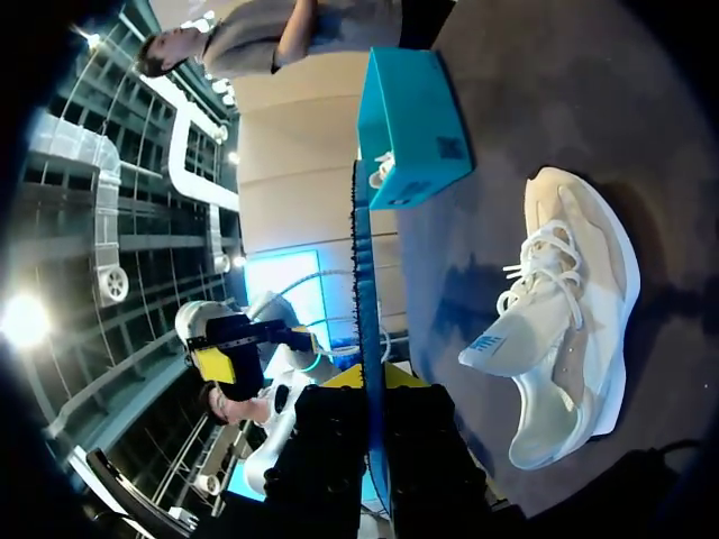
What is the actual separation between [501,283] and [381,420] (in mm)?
333

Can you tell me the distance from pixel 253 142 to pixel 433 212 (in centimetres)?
202.7

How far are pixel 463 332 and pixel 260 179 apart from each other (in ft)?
6.676

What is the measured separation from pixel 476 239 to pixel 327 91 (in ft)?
7.295

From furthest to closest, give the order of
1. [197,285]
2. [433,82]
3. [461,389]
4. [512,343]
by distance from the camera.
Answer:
1. [197,285]
2. [461,389]
3. [433,82]
4. [512,343]

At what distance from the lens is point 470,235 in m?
0.413

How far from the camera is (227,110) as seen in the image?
13.069 ft

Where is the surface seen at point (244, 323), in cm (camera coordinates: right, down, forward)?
(-15.8, 5.8, 25.0)

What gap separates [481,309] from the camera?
1.340 ft

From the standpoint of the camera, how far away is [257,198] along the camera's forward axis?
1816mm

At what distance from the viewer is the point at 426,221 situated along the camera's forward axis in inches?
24.29

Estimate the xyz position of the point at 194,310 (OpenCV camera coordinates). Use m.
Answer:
(-0.274, 0.052, 0.280)

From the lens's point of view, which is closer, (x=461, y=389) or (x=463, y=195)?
(x=463, y=195)

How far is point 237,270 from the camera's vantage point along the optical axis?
5.651m

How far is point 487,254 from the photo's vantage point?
36.8 centimetres

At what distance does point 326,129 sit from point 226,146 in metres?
4.853

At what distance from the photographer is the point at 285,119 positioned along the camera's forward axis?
1728 mm

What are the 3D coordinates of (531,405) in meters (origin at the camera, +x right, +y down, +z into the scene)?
(0.156, 0.129, 0.171)

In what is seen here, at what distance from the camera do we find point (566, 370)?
0.113 m

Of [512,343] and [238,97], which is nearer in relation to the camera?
[512,343]

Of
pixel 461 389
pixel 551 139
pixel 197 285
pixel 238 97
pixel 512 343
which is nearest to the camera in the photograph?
pixel 512 343

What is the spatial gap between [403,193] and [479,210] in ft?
0.645

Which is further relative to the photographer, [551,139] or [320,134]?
[320,134]
